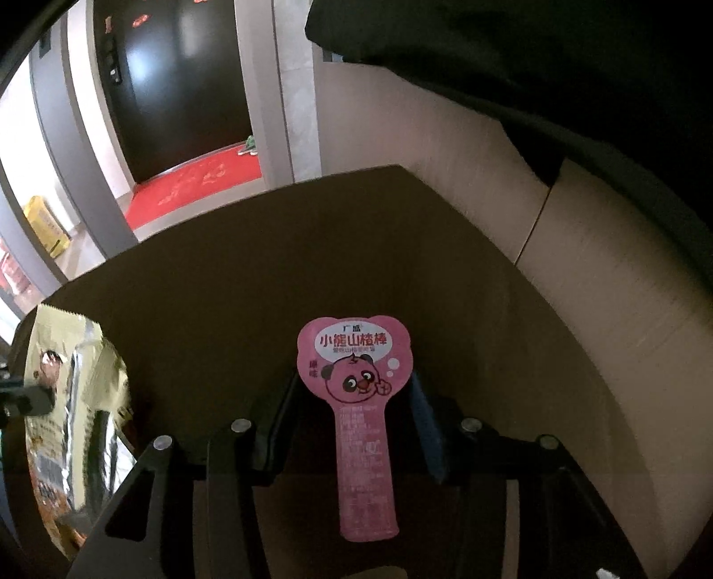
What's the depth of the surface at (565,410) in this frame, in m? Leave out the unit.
0.110

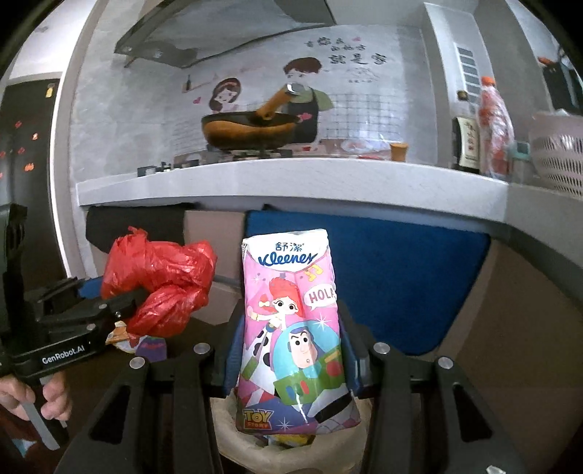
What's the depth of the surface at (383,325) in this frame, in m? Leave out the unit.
0.318

